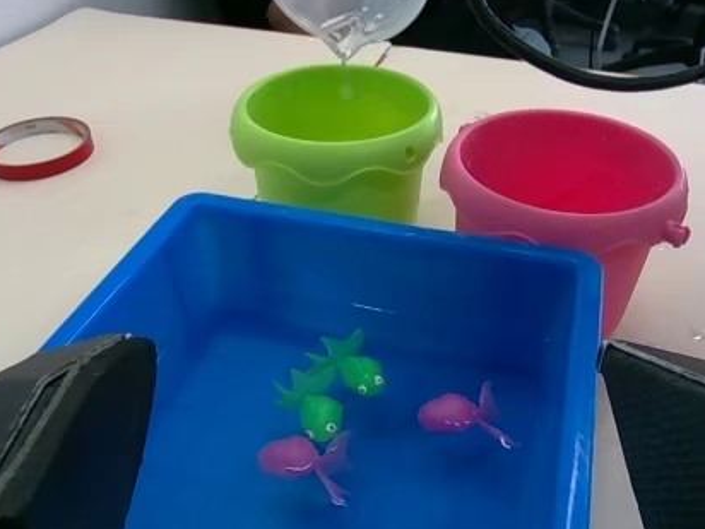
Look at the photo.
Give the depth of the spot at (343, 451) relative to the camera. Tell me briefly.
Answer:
Maybe 10.8 inches.
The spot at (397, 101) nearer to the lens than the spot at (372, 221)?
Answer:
No.
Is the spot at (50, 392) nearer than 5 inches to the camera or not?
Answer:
Yes.
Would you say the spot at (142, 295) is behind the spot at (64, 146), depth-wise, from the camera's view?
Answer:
No.
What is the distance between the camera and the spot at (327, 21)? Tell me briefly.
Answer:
16.1 inches from the camera.
